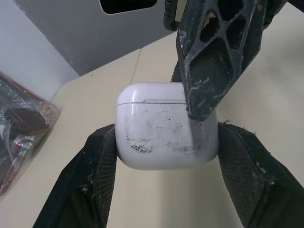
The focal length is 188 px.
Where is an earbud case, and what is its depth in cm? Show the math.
Pixel: (166, 126)
Opposite edges: (115, 126), (217, 125)
Span in pixels = sqrt((217 - 115)^2 + (126 - 125)^2) = 102 px
Actual span ≈ 4.8 cm
Depth = focal length * actual span / span in pixels = 188 * 4.8 / 102 = 8.8 cm
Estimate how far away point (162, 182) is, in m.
0.24
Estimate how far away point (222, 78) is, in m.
0.06
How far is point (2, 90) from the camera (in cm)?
46.9
